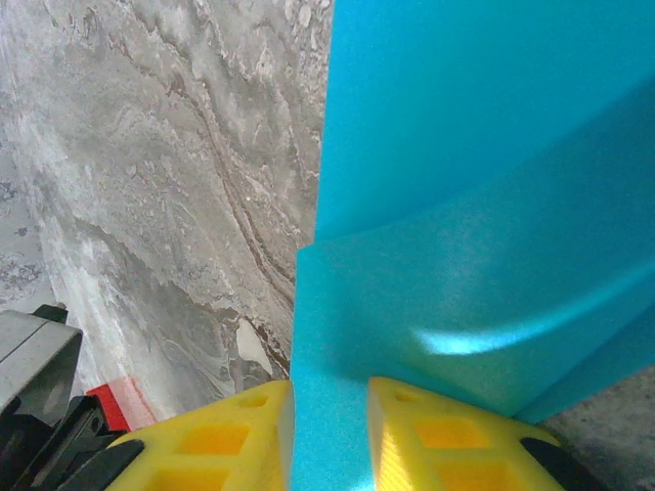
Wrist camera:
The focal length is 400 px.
Taking pixel x=335, y=17 as the closer one, how much farther is pixel x=101, y=188, in cm? Answer: 15.5 cm
How far into the scene is pixel x=284, y=415, counting from the camera, in cm? Answer: 7.7 cm
Give me the range from the camera to pixel x=216, y=114. (in cm) Answer: 11.8 cm
For the log: distance between pixel x=284, y=415 and pixel x=359, y=185, in cm? Answer: 4.7 cm
Determine the distance from pixel x=216, y=114 to pixel x=101, y=188. (in cm) Answer: 15.0 cm
If I'm looking through this camera, how far away is pixel x=558, y=179, in cm? Answer: 5.3 cm
From this vantage point, how far off is pixel x=513, y=326, in cm? Answer: 6.2 cm
What distance separates pixel x=335, y=17 from pixel x=558, y=179, in cm? Answer: 5.0 cm
